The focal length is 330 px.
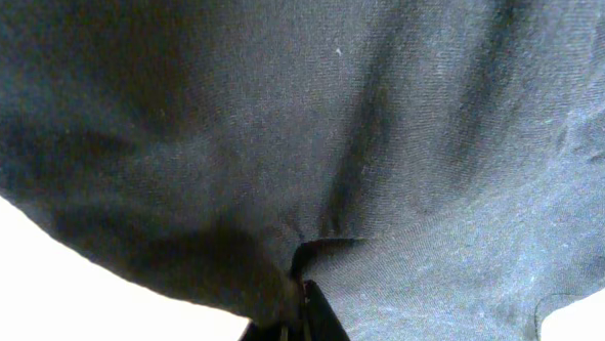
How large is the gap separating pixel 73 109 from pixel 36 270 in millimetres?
43

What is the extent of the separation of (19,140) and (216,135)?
0.117ft

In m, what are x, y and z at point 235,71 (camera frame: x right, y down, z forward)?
(-0.013, -0.019, 0.063)

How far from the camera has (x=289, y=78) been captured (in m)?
0.068

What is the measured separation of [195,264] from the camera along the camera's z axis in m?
0.082

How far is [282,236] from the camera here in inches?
3.53

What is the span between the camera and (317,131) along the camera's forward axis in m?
0.078

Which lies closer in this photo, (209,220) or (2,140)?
(2,140)

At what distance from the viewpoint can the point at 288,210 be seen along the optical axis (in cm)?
8.7

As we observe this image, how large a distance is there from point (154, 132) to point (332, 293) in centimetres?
7.1

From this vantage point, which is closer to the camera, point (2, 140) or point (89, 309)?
point (2, 140)

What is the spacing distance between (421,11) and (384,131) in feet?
0.087

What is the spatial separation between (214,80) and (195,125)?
0.40 inches

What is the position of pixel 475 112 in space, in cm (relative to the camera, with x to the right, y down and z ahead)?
(4.4, -1.5, 8.5)

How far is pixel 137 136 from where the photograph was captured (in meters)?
0.066

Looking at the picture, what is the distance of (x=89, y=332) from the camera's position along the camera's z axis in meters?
0.089

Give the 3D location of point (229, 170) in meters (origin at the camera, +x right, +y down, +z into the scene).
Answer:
(-0.017, 0.000, 0.076)

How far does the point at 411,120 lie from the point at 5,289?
0.339 feet

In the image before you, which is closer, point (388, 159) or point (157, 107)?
point (157, 107)

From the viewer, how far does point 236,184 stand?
7.9 cm

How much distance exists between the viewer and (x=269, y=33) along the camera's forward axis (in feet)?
0.203
